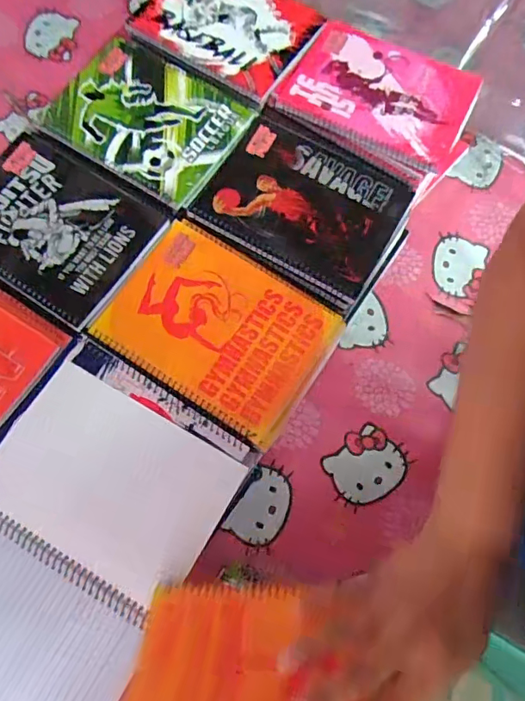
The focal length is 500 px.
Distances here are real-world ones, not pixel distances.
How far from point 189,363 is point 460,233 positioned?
38.2 cm

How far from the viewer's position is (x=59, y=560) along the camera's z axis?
0.42 m

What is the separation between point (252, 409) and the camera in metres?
0.47

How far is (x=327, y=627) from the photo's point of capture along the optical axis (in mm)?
346

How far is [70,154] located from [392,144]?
350mm

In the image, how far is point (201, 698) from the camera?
0.35 meters

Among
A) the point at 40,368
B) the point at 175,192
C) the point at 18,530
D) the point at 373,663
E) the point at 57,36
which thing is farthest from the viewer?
the point at 57,36

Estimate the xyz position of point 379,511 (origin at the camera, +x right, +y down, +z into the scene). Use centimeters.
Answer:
(12.2, 16.8, 52.3)

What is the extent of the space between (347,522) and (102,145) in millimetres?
476

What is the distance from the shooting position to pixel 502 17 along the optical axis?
0.74m

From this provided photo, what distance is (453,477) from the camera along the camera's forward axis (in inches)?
14.38

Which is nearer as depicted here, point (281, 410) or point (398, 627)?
point (398, 627)

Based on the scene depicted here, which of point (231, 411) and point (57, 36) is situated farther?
point (57, 36)

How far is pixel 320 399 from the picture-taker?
22.05 inches

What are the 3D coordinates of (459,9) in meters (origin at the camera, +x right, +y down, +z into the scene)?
(0.335, -0.580, 0.855)

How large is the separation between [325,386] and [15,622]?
0.36m

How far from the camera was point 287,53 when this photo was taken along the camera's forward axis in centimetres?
58.1

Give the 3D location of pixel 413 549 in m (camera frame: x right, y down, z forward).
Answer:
(0.107, 0.141, 0.357)

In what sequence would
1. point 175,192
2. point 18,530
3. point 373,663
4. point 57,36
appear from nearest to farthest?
point 373,663
point 18,530
point 175,192
point 57,36

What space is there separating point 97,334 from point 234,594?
0.871 feet

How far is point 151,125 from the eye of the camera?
1.816ft

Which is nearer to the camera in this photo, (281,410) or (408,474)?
(281,410)

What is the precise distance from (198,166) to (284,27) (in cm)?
21.3
